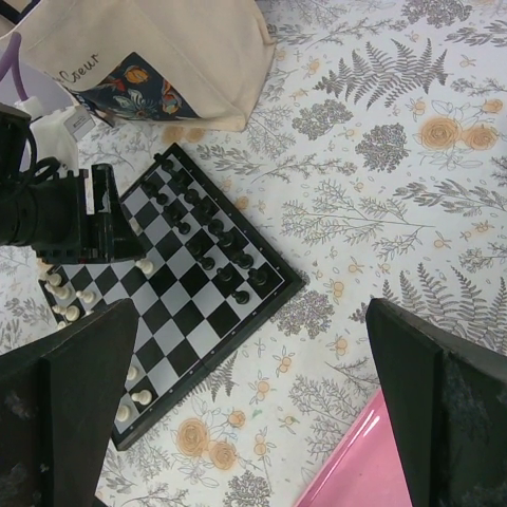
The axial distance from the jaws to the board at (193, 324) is 16.6 centimeters.
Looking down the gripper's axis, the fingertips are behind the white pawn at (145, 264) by 24.9 centimeters.
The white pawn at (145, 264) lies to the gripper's left.
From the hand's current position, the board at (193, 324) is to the left.
